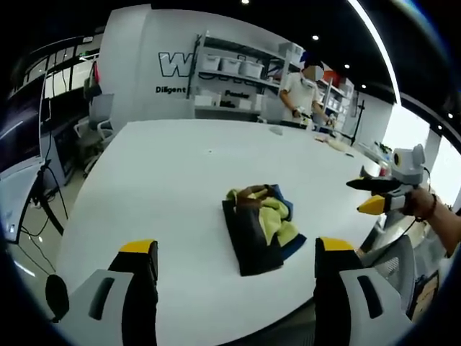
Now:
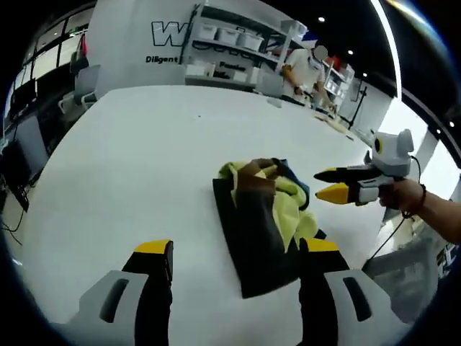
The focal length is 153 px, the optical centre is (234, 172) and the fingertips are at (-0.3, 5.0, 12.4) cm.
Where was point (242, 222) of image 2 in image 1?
[239, 226]
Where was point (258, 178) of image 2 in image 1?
[249, 198]
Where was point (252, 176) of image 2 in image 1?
[245, 197]
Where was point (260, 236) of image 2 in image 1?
[250, 234]
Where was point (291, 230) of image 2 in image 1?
[272, 231]
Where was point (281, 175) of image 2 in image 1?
[270, 196]
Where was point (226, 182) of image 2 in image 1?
[231, 202]
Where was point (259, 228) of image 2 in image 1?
[249, 229]
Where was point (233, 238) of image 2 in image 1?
[235, 239]
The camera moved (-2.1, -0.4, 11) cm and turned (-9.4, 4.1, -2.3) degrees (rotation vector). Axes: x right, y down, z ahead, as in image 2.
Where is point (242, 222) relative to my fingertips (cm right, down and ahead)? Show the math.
In image 1: (239, 226)
Lens distortion: too large to triangulate
Estimated depth ≈ 16.0 cm
Right of the camera ≈ 0.9 cm
Down from the camera ≈ 5.4 cm
Offset = (right, down, depth) − fingertips = (0.9, 5.4, 16.0) − (-0.3, 5.0, 12.4) = (1.2, 0.4, 3.6) cm
Between the fingers? no
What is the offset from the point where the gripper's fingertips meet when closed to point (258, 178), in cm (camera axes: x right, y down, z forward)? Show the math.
In image 1: (249, 198)
Lens distortion: too large to triangulate
Estimated depth ≈ 17.3 cm
Right of the camera = (x − centre x) × depth ÷ focal length = (258 − 234) × 17.3 ÷ 153 = 2.7 cm
Down from the camera = (y − centre y) × depth ÷ focal length = (178 − 172) × 17.3 ÷ 153 = 0.7 cm
Offset = (right, down, depth) − fingertips = (2.7, 0.7, 17.3) − (-0.3, 5.0, 12.4) = (3.0, -4.3, 4.9) cm
Between the fingers? no
